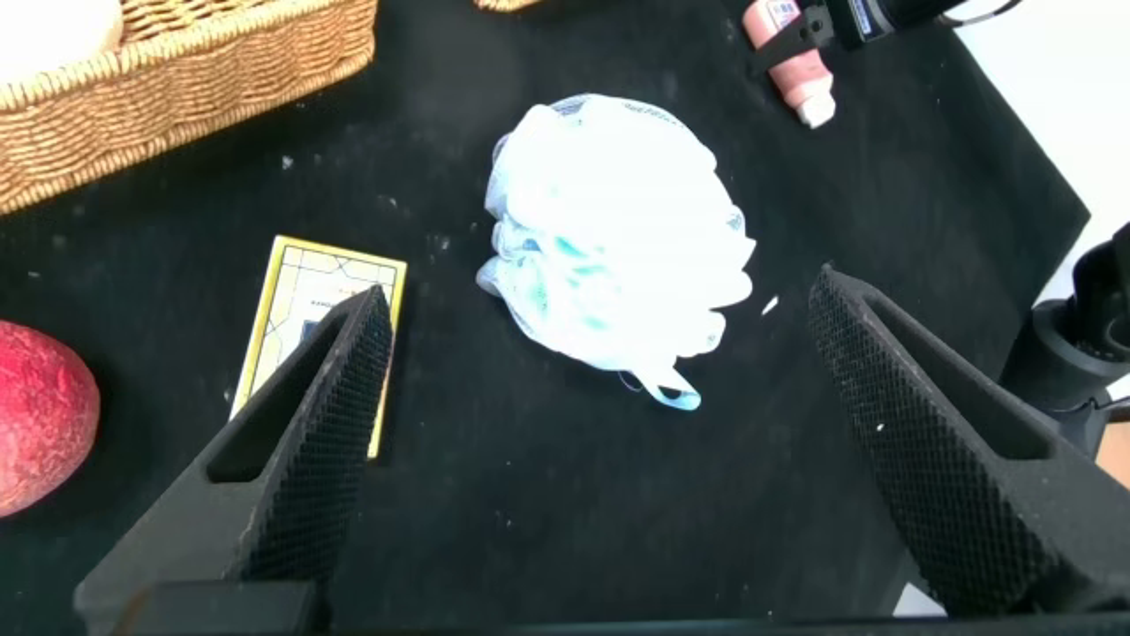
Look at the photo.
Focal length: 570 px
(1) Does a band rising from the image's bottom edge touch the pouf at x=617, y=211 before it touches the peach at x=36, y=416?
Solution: No
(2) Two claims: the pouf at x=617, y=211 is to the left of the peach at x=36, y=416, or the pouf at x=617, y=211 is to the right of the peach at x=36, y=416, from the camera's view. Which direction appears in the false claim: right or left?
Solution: Left
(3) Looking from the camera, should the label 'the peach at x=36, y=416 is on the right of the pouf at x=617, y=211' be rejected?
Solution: Yes
